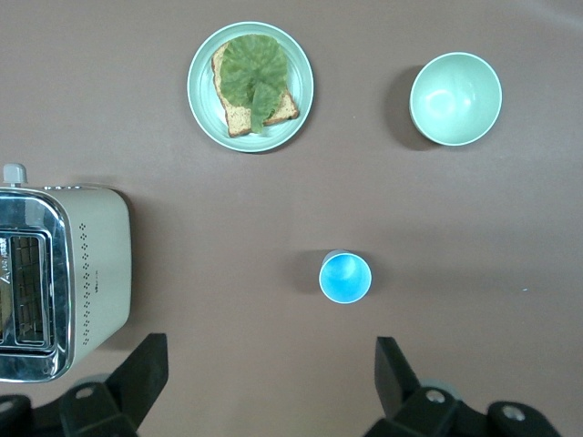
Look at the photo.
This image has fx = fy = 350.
Relative to the gripper, is the blue cup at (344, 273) on the right or the left in this photo? Answer in JSON.
Answer: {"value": "right"}
Which horizontal direction does the toaster take toward the blue cup in this image, right or left? Answer in JSON.
Answer: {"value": "right"}
